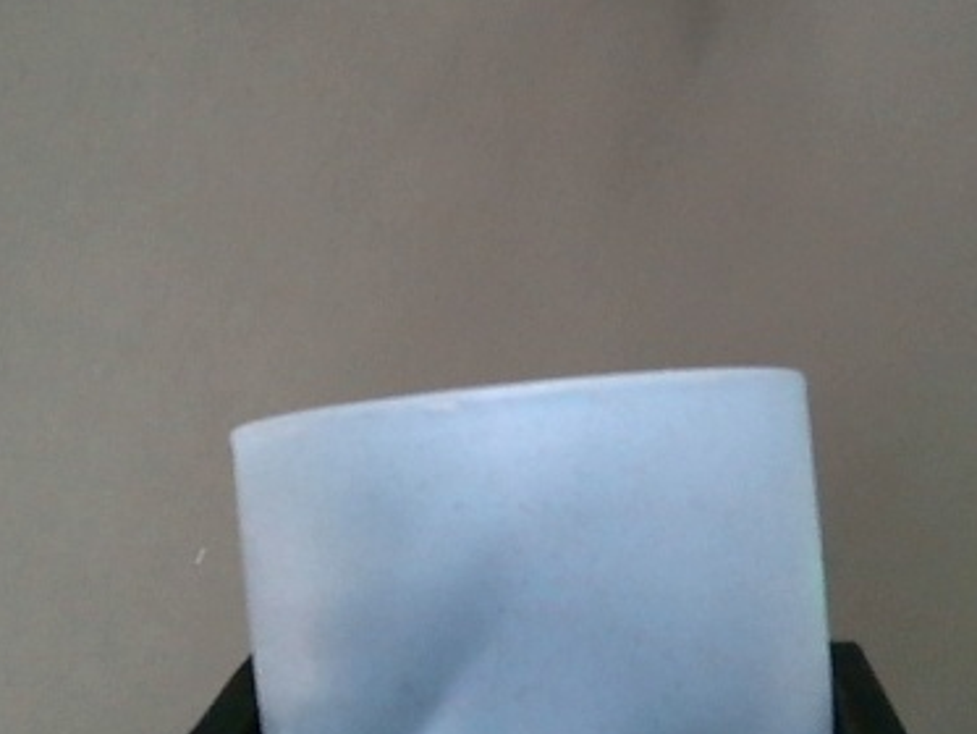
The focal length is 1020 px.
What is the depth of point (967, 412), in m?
0.569
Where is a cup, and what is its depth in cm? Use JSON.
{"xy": [535, 601], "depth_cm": 10.1}
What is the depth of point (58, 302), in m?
0.526
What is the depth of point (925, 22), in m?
0.508
